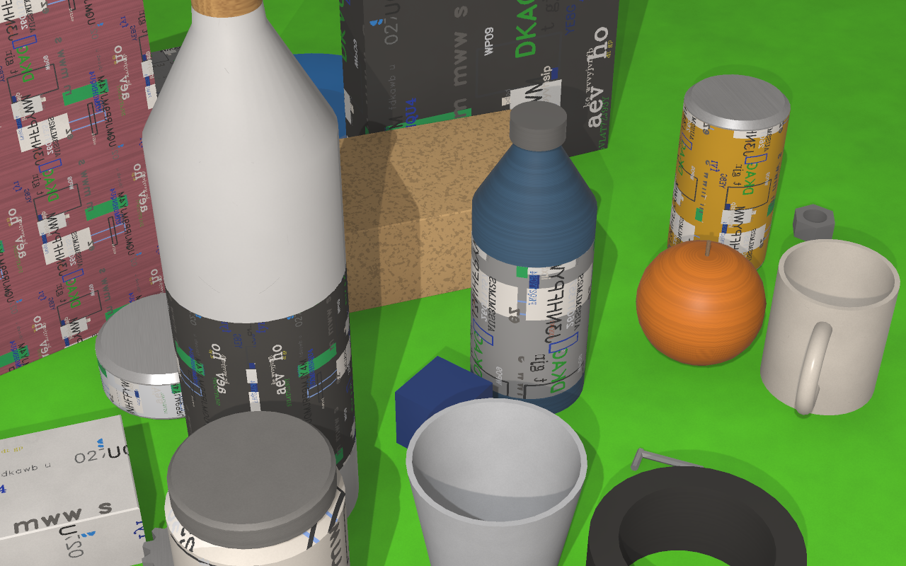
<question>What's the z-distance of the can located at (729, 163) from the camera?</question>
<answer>approximately 86.5 cm</answer>
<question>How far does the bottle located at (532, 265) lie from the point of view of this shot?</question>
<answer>approximately 75.0 cm</answer>
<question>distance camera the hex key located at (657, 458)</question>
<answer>approximately 78.6 cm</answer>
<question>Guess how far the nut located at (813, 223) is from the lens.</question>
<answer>approximately 95.2 cm</answer>
